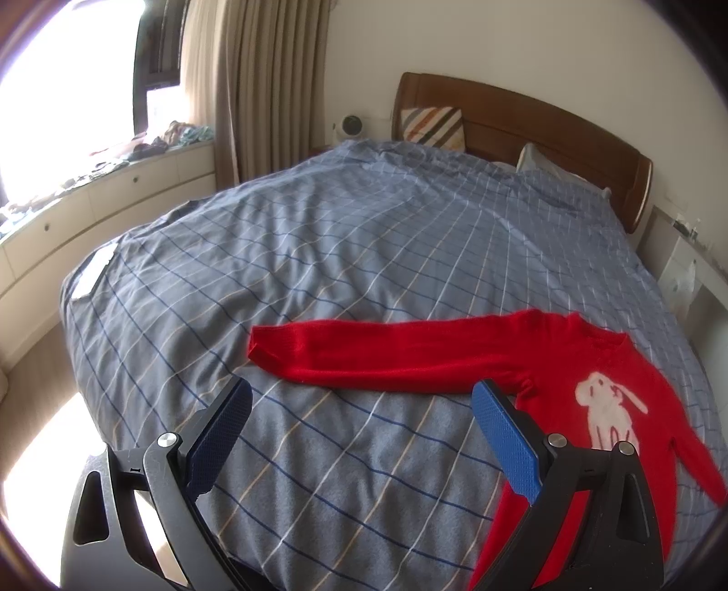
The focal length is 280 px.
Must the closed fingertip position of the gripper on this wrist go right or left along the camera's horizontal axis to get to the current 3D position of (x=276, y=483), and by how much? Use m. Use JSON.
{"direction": "left", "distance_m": 0.068}

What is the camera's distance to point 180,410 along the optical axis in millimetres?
222

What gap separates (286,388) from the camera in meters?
0.27

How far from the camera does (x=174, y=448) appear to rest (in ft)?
0.20

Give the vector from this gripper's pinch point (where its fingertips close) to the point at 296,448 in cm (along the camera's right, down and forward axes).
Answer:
(-5.5, 9.0, 8.2)

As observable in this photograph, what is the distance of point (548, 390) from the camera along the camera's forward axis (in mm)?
276

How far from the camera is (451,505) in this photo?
183 mm

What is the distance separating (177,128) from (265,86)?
25.72 inches

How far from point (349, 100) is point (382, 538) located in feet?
7.78

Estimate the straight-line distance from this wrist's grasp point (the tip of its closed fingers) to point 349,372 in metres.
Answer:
0.16

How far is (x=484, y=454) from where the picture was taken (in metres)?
0.22

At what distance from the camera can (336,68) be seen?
5.413 ft

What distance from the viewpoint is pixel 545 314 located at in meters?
0.39

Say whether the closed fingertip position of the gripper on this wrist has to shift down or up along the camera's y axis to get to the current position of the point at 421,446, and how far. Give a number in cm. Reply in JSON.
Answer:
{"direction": "down", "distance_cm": 9.6}

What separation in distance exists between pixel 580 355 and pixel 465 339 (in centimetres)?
21.1

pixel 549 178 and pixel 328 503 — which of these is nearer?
pixel 328 503

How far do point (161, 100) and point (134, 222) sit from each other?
1.29 metres

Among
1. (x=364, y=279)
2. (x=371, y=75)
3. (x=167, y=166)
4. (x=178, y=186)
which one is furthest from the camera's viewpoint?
(x=371, y=75)

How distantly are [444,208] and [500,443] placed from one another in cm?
73.1

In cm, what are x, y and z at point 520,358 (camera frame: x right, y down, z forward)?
(20.6, 7.3, 31.5)

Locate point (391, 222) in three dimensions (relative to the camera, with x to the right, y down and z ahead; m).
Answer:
(0.065, -0.167, 0.571)

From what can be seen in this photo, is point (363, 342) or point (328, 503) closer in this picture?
point (328, 503)

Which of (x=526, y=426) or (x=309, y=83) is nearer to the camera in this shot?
(x=526, y=426)

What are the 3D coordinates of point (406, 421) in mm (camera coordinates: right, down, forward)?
(44, 114, 248)

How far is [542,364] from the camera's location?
0.31m

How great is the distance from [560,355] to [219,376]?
44.2 centimetres

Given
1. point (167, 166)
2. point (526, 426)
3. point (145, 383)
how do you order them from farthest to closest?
point (167, 166)
point (145, 383)
point (526, 426)
